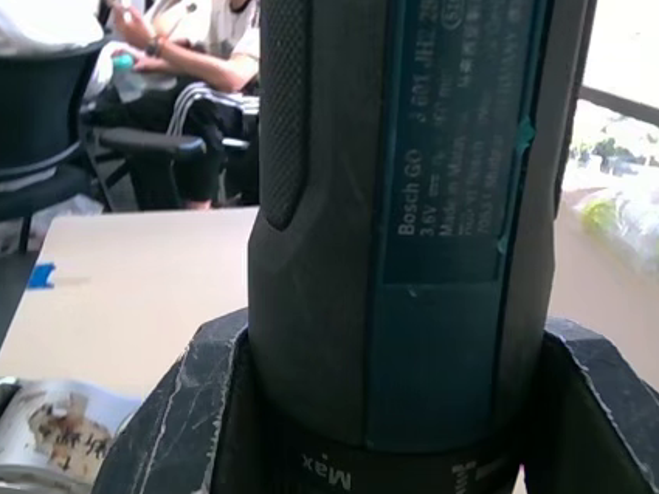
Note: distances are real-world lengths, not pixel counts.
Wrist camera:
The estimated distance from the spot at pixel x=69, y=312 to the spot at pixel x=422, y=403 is 444 millimeters.
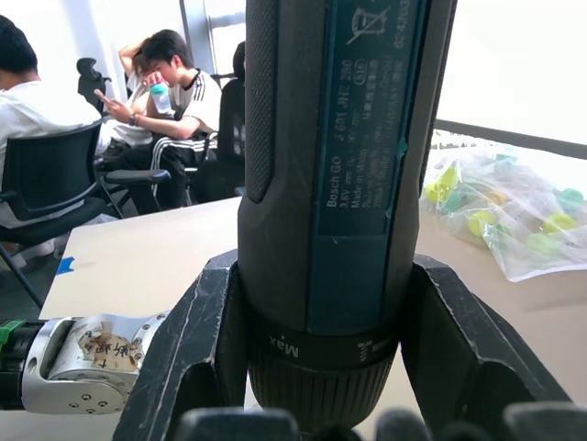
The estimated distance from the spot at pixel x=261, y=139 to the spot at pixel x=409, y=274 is 40 millimeters.
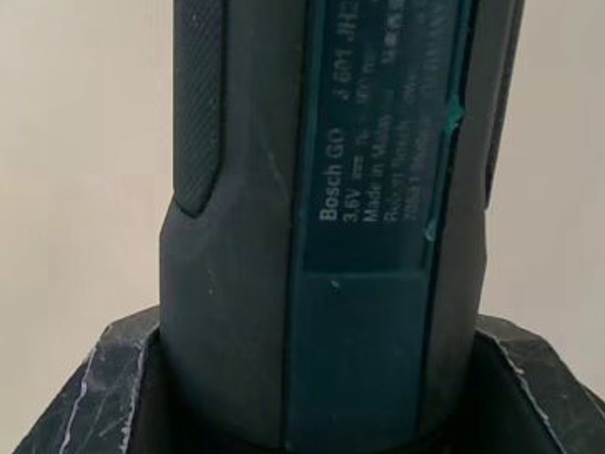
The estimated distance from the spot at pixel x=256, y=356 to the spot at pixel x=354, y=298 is 11 millimeters.
